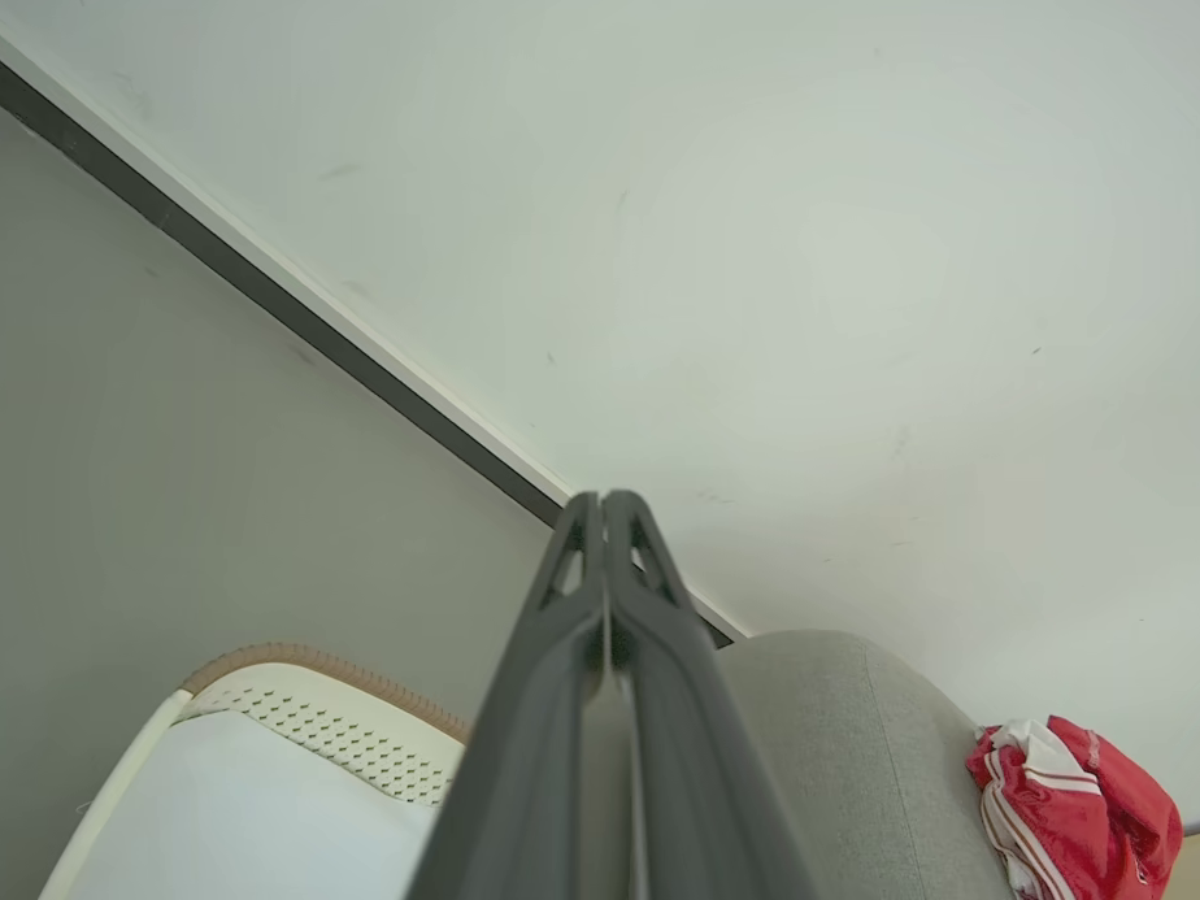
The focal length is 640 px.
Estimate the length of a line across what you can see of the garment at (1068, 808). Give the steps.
Actual span ≈ 16.6 cm
Edges: (981, 808), (1175, 808)
Apparent span = 1175 - 981 = 194 px
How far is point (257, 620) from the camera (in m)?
0.538
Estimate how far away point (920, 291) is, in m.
0.636
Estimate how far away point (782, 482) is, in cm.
81.0
